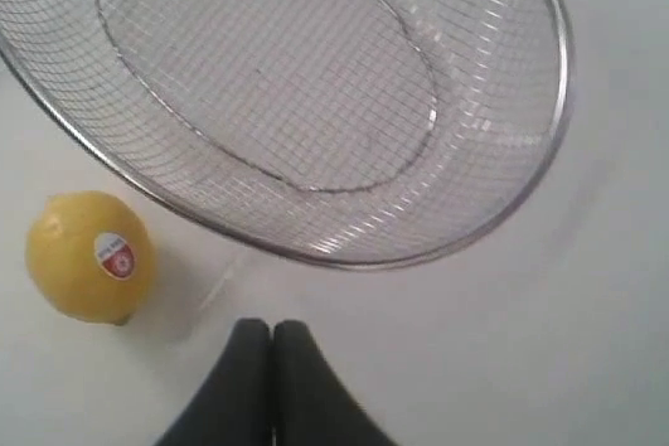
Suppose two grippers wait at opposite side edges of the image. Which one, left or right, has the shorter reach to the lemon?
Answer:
Left.
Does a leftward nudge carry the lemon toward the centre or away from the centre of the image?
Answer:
Away from the centre.
